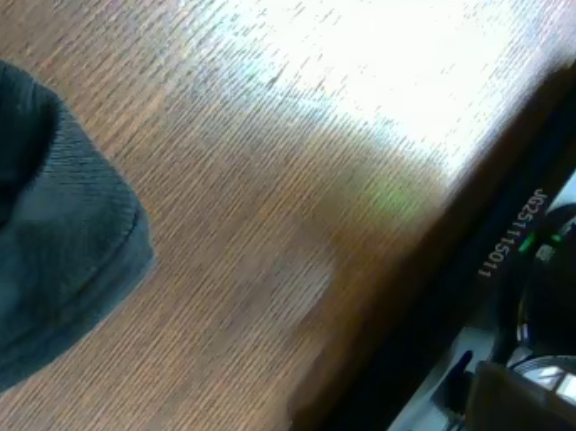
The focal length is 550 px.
So how far away from us is the surface at (538, 20) in this picture, in centimeters? Tell me briefly.
About 24.1 cm.
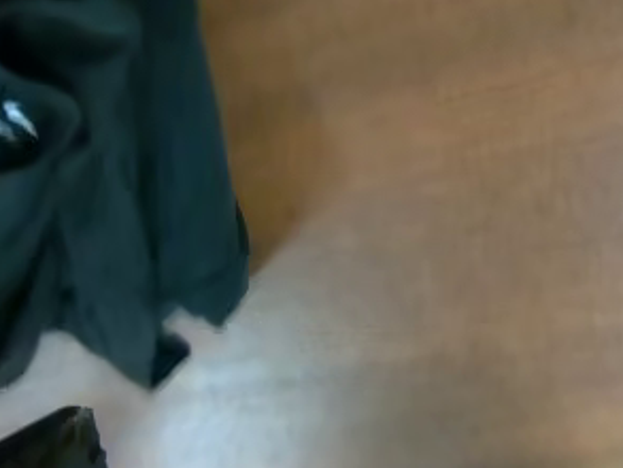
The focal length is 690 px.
So how far away from us is the surface at (217, 349) in this picture, in centimeters? Tell me briefly.
About 36.7 cm.
